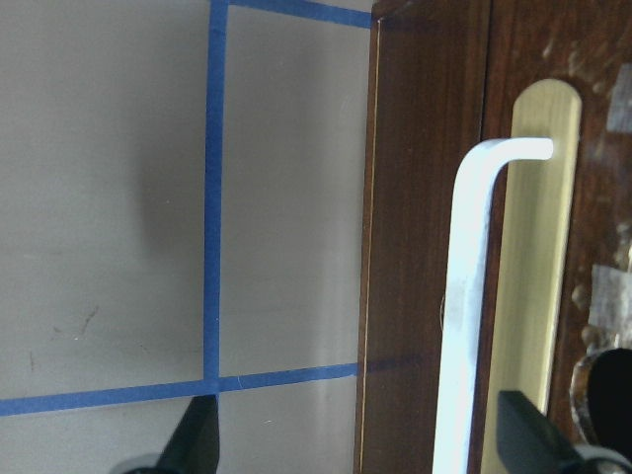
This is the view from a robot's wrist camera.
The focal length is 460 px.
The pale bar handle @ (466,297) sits 5 centimeters from the gripper's fingertips.
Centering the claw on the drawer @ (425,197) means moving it 4 centimeters to the right and 7 centimeters up.
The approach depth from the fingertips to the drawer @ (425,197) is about 10 centimeters.
